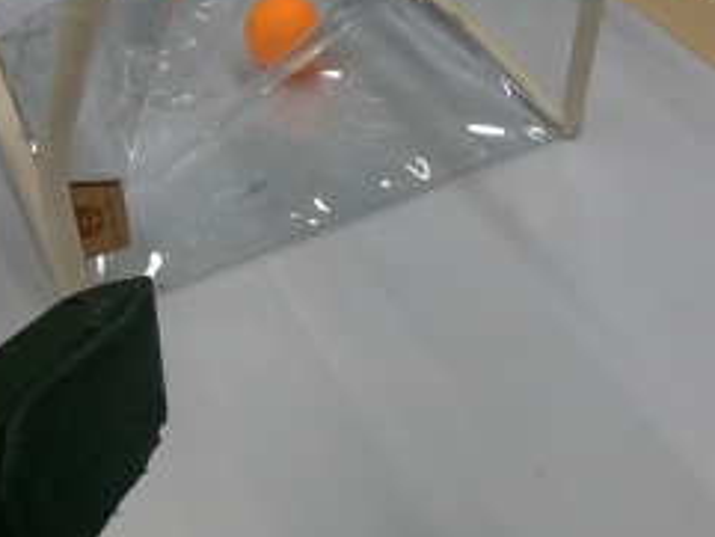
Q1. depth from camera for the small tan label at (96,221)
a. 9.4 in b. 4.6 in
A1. a

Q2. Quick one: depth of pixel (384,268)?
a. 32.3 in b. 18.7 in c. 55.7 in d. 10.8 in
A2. d

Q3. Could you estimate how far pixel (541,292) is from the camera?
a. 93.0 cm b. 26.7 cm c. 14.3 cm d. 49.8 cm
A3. b

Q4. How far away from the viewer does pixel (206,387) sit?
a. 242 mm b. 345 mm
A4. a

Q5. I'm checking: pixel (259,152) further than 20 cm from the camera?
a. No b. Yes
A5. b

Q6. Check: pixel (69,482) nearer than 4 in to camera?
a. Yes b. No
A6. a

